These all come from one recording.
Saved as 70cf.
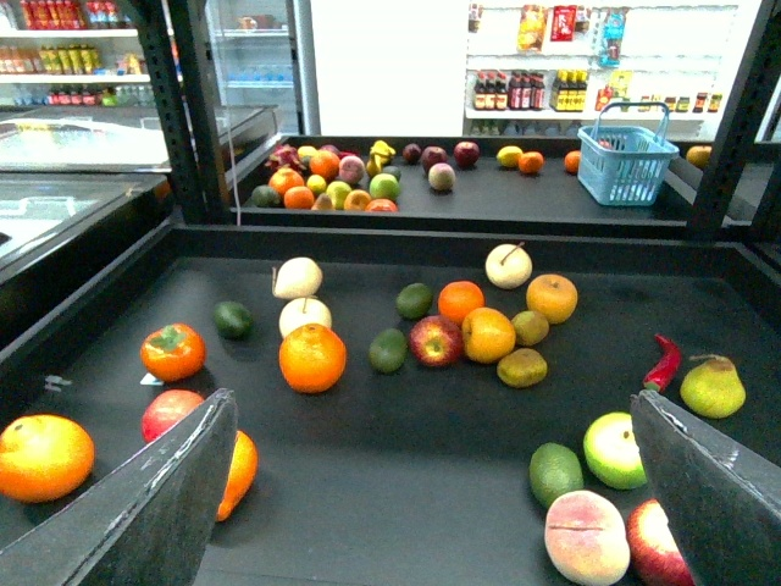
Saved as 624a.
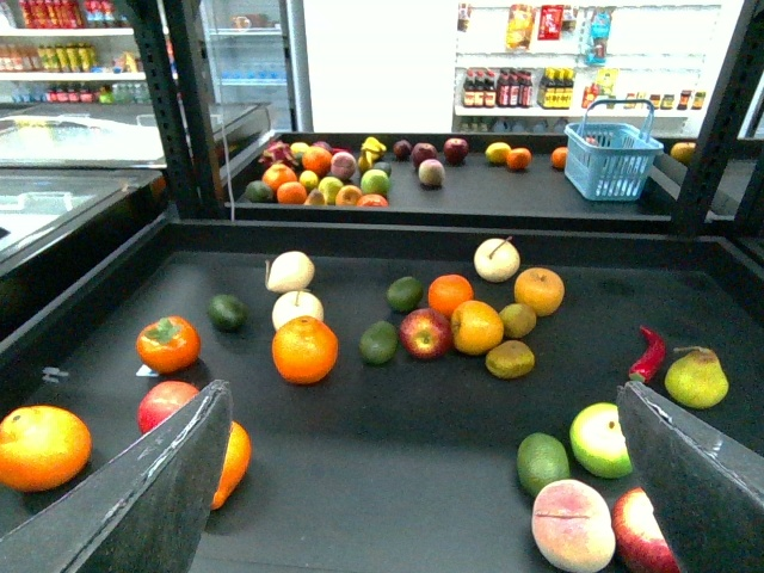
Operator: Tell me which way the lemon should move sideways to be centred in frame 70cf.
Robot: Left.
